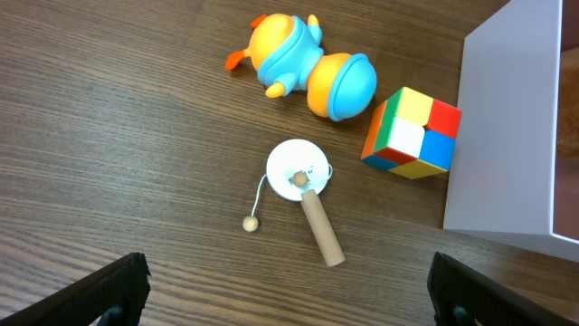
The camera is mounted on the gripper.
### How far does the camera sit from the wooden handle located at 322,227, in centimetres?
approximately 22.1 cm

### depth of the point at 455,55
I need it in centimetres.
approximately 28.7 cm

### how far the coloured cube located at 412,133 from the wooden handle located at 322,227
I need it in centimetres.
approximately 9.5 cm

